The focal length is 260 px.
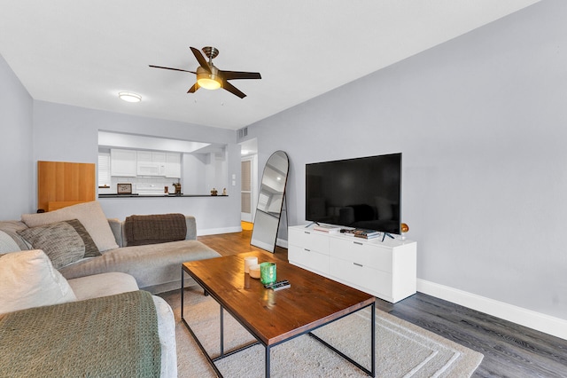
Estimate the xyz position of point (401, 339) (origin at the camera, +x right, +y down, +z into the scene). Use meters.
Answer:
(0.85, 1.07, 1.86)

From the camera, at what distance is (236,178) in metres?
6.28

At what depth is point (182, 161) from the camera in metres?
8.02

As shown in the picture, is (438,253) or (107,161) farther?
(107,161)

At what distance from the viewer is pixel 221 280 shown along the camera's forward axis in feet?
5.74

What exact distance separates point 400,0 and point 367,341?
2534 mm

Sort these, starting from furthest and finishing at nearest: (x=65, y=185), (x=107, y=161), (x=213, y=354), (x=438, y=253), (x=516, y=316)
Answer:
(x=107, y=161) → (x=65, y=185) → (x=438, y=253) → (x=516, y=316) → (x=213, y=354)

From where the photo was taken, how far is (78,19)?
2.19 m

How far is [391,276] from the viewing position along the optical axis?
2.45m

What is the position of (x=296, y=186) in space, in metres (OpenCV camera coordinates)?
(0.22, -0.04, 4.45)

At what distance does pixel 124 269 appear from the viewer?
2.21 meters

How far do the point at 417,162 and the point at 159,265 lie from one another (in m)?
2.77

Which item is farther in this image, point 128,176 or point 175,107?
point 128,176

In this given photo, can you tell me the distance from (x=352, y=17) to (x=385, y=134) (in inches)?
53.8

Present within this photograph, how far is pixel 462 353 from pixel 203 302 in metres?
2.07

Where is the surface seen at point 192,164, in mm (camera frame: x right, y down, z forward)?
(-2842, -762, 8141)

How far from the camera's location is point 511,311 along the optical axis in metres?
2.13

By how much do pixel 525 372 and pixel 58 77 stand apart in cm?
531

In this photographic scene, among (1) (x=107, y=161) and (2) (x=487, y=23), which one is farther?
(1) (x=107, y=161)

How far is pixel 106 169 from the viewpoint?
724 centimetres

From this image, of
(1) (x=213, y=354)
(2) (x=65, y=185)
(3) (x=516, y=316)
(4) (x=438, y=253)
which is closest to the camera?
(1) (x=213, y=354)

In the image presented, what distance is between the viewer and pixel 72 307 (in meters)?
1.01

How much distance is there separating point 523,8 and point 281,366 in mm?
3243
